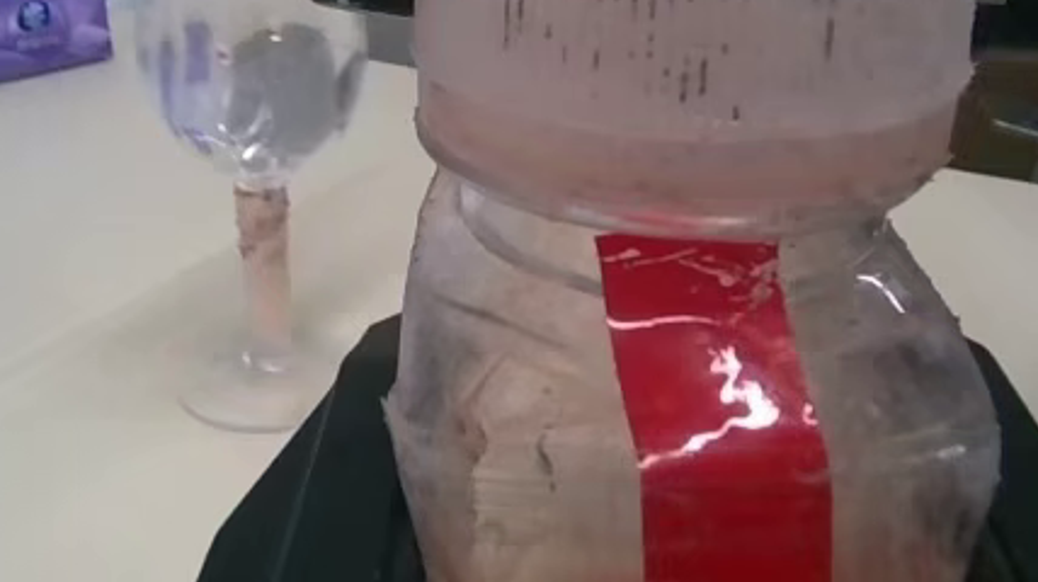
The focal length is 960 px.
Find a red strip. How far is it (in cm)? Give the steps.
Pixel: (721, 415)
Edges: (644, 532), (830, 514)
Size in pixels = √((830 - 644)² + (532 - 514)²) = 187 px
Real size ≈ 1.1 cm
Depth = focal length · real size / size in pixels = 960 · 1.1 / 187 = 5.6 cm
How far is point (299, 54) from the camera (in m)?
0.286
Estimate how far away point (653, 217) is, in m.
0.061
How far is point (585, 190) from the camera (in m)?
0.061
